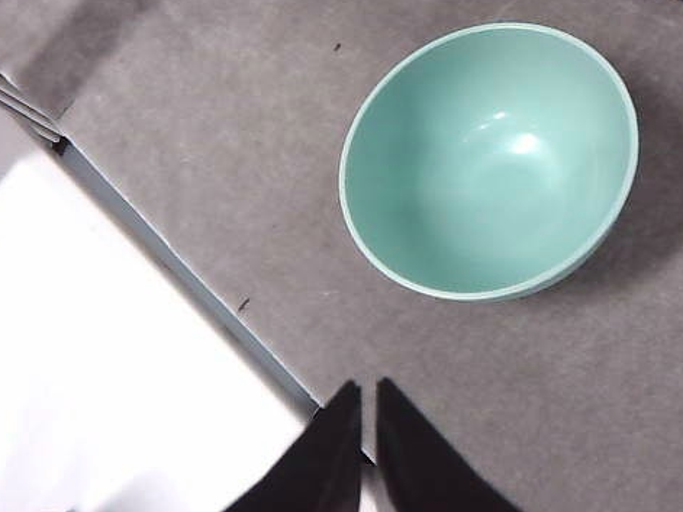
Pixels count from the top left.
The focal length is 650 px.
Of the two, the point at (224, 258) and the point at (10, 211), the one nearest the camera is the point at (224, 258).
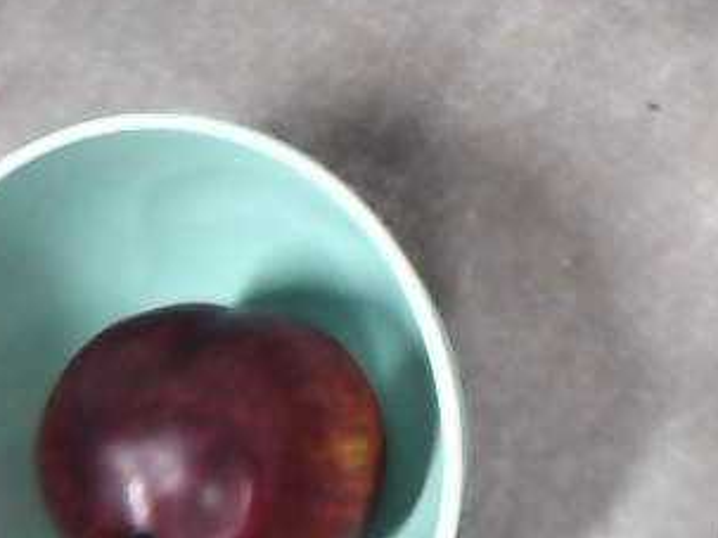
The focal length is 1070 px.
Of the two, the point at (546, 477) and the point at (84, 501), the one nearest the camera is the point at (84, 501).
